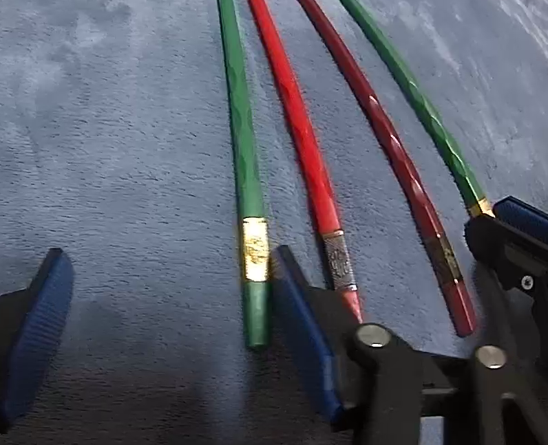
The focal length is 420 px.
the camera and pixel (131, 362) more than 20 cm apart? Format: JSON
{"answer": false}
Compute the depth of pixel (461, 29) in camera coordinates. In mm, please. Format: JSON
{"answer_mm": 212}
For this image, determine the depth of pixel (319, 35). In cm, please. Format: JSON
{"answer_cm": 17.3}
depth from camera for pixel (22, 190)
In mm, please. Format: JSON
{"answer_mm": 111}
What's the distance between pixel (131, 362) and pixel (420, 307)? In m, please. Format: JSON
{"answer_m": 0.096}
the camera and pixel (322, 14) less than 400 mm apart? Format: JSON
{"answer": true}
